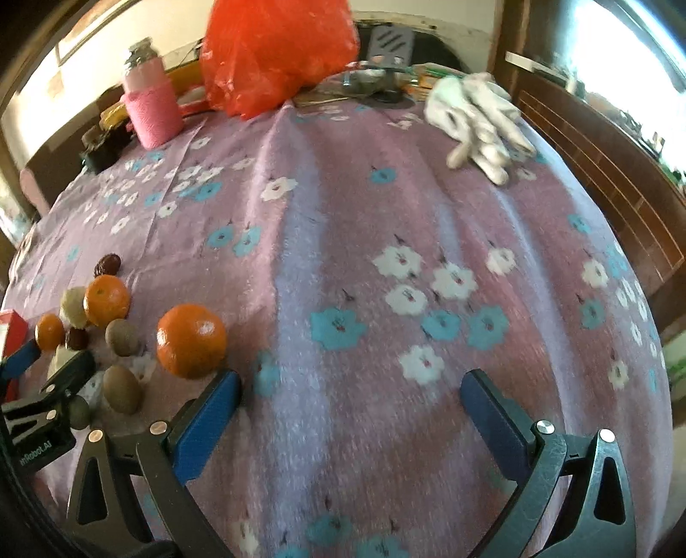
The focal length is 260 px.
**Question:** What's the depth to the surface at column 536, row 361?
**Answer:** 10.4 centimetres

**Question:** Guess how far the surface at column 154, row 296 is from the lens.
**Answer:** 13.8 centimetres

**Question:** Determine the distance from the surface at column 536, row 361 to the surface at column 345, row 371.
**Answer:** 9.5 centimetres

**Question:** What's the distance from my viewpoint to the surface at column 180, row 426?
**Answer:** 6.4 centimetres

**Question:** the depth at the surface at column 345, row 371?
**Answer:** 11.6 centimetres

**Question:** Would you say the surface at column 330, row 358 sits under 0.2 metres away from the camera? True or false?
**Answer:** true

